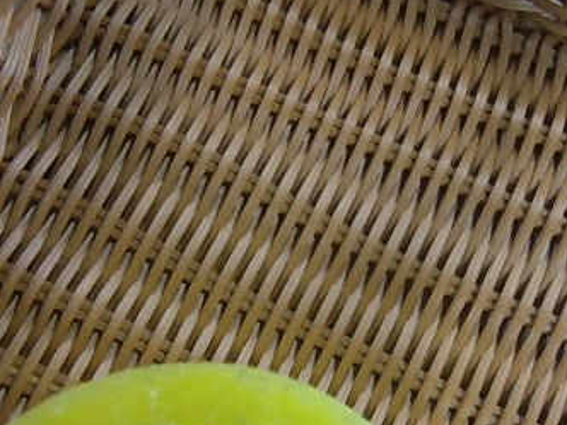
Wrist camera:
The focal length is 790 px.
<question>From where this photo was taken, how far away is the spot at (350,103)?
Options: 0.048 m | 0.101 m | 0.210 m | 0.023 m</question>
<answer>0.210 m</answer>
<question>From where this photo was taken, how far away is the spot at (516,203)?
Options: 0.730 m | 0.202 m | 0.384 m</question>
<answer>0.202 m</answer>
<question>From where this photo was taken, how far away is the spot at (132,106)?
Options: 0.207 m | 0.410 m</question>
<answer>0.207 m</answer>
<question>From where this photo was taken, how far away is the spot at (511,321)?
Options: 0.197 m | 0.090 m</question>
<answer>0.197 m</answer>
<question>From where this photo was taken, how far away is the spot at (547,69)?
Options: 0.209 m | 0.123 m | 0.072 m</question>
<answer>0.209 m</answer>
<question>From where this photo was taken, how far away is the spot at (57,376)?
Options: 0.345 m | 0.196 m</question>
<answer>0.196 m</answer>
